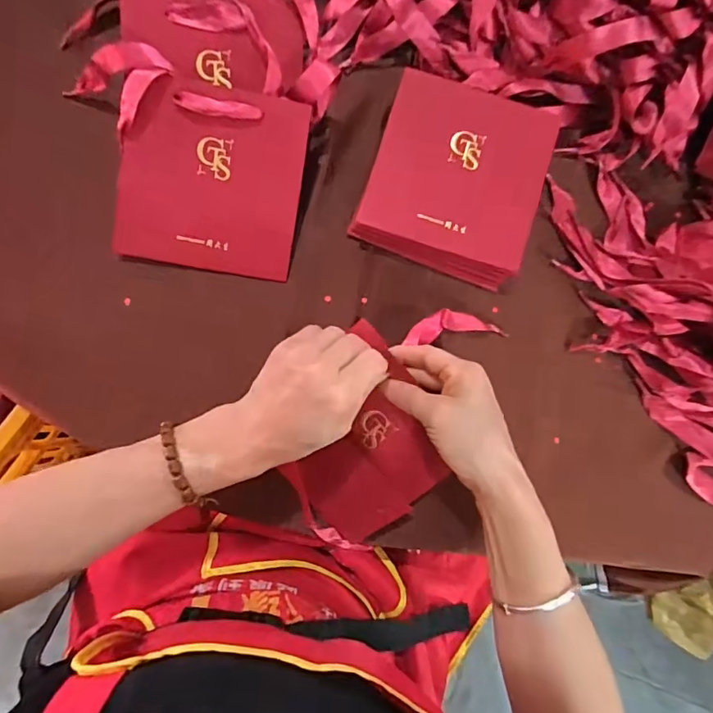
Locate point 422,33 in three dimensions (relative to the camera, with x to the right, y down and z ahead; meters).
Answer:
(0.058, -0.283, 0.411)

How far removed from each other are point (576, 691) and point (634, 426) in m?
0.22

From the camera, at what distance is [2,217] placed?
53.9 cm

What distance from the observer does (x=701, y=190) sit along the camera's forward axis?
0.44 m

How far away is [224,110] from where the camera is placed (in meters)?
0.36

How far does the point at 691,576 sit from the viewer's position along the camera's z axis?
42.0 cm

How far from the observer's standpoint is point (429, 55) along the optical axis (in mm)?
423

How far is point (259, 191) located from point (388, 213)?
10.7 centimetres

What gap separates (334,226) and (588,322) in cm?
23.9

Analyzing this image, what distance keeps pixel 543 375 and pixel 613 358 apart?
0.210ft

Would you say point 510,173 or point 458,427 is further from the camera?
point 510,173

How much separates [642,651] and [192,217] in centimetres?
106.6

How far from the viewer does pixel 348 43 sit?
427 mm

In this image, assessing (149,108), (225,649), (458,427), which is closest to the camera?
(225,649)

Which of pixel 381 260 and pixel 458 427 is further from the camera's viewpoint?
pixel 381 260

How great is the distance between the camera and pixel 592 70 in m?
0.41

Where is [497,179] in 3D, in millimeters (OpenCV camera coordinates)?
(118, -147, 391)

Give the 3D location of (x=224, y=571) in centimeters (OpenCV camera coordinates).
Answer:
(-10.8, 17.7, 38.5)

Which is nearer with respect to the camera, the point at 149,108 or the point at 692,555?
the point at 149,108

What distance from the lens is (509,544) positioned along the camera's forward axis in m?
0.31

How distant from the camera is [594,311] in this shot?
1.376 feet

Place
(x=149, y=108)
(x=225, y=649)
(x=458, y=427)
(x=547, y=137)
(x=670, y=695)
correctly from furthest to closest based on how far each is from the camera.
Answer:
(x=670, y=695) > (x=547, y=137) > (x=149, y=108) > (x=458, y=427) > (x=225, y=649)

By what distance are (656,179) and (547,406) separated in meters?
0.24
